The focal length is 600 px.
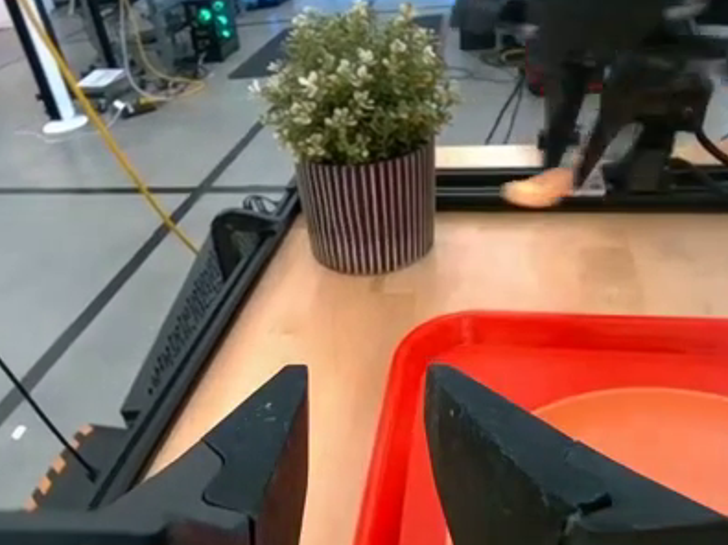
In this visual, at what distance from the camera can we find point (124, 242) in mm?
2540

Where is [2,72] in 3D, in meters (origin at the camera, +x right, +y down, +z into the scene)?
(-3.265, -1.809, 5.165)

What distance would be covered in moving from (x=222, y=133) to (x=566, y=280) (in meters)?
3.264

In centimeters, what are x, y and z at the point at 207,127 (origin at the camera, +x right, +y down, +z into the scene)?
(-96.5, -88.3, 362.0)

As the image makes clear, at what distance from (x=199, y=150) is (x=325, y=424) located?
3.152 metres

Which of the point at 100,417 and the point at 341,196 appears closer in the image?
the point at 341,196

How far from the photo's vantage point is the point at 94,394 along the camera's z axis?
1.750m

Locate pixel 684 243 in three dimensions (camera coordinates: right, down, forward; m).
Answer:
(0.300, -0.026, 0.587)

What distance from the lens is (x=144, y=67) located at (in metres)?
4.530

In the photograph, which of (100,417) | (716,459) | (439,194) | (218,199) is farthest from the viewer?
(218,199)

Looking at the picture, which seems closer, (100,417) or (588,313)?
(588,313)

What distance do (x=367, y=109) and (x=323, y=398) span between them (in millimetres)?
233

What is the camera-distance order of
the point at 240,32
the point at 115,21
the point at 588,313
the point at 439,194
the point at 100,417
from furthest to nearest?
the point at 240,32
the point at 115,21
the point at 100,417
the point at 439,194
the point at 588,313

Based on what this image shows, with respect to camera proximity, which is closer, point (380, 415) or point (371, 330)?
point (380, 415)

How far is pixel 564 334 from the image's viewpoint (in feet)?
1.567

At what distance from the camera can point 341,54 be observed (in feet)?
1.609

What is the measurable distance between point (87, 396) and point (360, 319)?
1.514 metres

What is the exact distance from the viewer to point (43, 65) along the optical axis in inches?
150.26

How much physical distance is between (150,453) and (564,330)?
1.073 ft

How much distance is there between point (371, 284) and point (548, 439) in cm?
50.1

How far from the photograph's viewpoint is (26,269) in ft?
7.915

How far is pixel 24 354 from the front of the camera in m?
1.941

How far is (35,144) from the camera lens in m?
3.679
